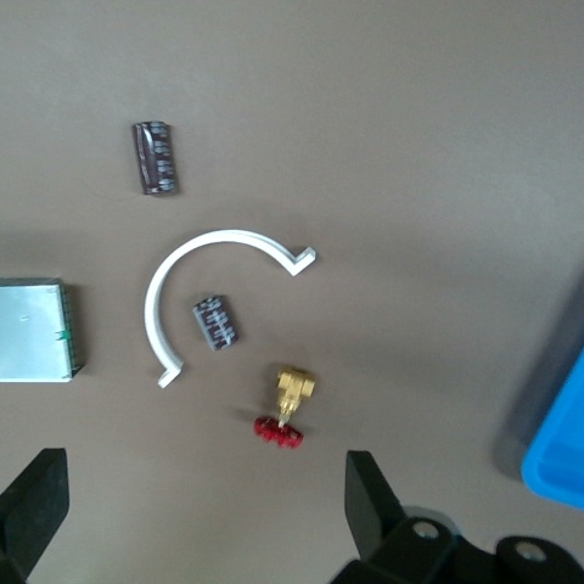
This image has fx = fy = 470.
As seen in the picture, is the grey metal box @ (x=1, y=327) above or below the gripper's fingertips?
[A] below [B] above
[B]
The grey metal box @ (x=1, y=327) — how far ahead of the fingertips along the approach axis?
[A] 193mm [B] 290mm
[B]
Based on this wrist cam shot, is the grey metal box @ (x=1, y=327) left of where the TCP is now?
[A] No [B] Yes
[B]
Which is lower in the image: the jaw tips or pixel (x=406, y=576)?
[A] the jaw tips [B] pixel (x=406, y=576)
[B]
